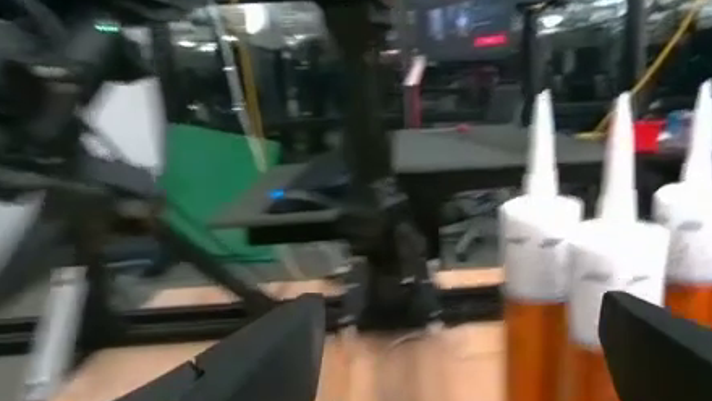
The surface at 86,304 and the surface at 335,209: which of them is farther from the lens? surface at 335,209
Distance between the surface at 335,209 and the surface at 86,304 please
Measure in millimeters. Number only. 452
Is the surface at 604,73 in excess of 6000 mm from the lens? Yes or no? no
